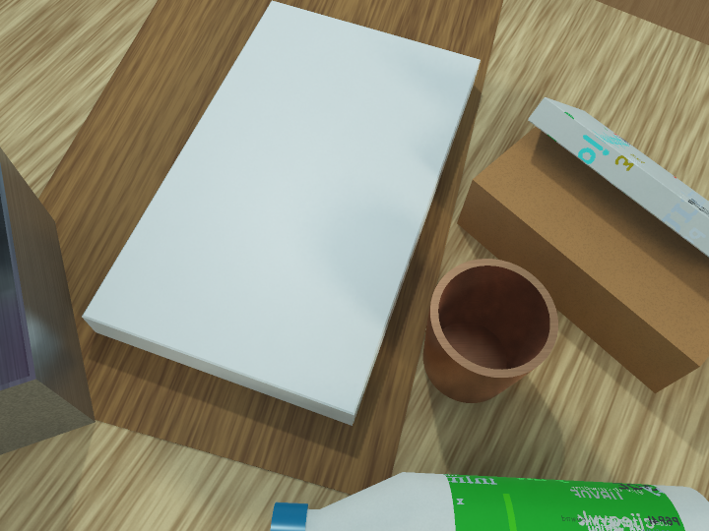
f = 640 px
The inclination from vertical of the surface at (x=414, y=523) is 75°.
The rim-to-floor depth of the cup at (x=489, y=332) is 0.055 m.
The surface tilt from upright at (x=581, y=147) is 42°.
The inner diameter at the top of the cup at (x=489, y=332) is 0.047 m.
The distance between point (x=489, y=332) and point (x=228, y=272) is 0.134 m.
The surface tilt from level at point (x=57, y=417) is 90°.
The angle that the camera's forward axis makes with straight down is 27°.
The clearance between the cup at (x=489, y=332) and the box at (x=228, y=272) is 0.019 m.
